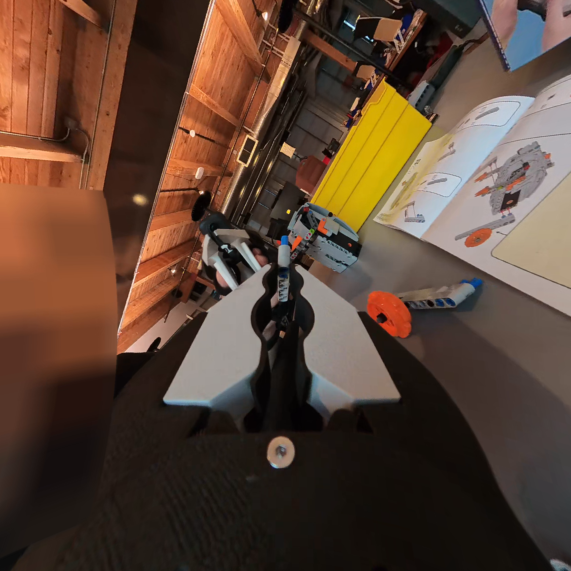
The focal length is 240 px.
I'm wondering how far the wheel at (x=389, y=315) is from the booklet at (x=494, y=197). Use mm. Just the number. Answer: 102
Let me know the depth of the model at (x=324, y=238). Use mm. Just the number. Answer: 376
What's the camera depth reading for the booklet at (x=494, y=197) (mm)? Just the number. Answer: 158
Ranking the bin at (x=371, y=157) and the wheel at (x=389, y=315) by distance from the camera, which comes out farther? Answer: bin
